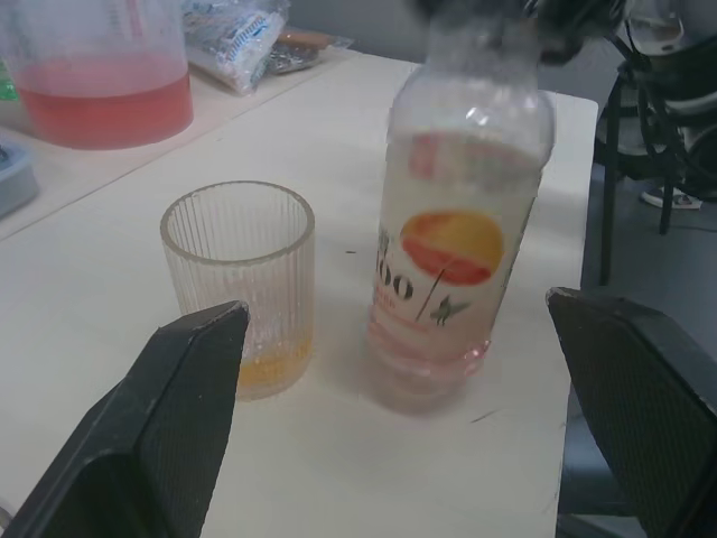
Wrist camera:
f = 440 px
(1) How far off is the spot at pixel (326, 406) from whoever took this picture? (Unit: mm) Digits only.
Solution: 228
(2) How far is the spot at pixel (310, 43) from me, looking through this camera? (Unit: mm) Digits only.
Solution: 658
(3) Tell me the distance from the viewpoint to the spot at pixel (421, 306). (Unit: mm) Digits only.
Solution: 190
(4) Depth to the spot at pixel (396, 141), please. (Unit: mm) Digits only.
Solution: 168
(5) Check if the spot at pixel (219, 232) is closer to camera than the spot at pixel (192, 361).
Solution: no
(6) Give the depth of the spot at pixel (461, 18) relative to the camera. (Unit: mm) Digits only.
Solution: 143
